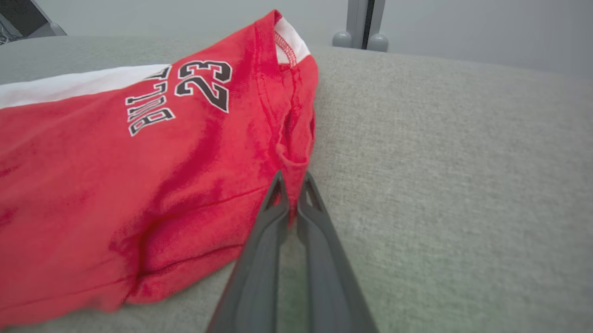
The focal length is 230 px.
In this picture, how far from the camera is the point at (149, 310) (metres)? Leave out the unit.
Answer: 0.083
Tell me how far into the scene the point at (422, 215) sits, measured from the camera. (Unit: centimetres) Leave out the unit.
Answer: 10.1
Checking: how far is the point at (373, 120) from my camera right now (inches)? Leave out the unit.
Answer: 5.5
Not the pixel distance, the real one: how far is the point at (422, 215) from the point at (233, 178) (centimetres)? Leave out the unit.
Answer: 8.8
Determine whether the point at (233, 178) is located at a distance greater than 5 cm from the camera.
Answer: Yes
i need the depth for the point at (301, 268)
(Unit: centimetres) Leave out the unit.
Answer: 9.0
